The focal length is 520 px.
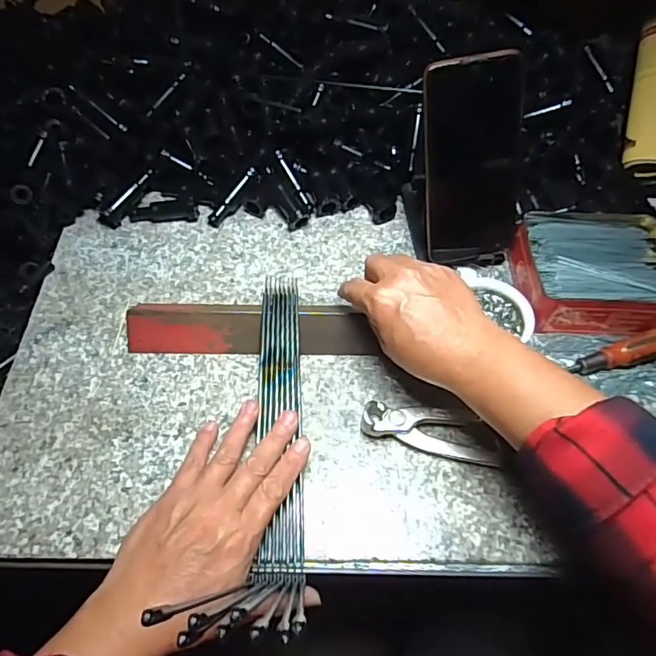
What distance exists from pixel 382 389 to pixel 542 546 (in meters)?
0.154

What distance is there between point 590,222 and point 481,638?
38.3cm

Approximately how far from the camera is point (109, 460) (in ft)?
1.256

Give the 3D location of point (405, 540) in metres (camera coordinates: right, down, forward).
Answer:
(0.052, 0.145, 0.361)

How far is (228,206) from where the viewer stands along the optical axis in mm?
509

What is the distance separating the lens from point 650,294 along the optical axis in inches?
17.09

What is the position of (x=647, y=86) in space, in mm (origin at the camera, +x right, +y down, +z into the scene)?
(347, -263, 568)

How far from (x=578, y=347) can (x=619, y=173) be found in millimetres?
216

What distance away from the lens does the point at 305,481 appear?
378 millimetres

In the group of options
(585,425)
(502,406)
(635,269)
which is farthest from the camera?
(635,269)

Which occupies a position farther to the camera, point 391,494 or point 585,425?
point 391,494

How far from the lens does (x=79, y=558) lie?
349 mm

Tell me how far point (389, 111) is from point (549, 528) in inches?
16.09

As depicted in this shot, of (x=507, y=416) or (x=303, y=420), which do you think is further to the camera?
(x=303, y=420)

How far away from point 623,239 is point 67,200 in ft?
1.737

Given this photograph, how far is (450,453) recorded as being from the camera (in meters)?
0.395

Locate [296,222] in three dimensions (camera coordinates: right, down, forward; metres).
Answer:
(-0.032, -0.104, 0.505)

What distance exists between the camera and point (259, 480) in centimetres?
35.2

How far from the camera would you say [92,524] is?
36.0cm

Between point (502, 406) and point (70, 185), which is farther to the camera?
point (70, 185)

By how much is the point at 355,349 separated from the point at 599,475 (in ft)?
0.678

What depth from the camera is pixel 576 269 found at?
45.3cm

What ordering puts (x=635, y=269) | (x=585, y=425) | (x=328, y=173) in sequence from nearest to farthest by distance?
1. (x=585, y=425)
2. (x=635, y=269)
3. (x=328, y=173)
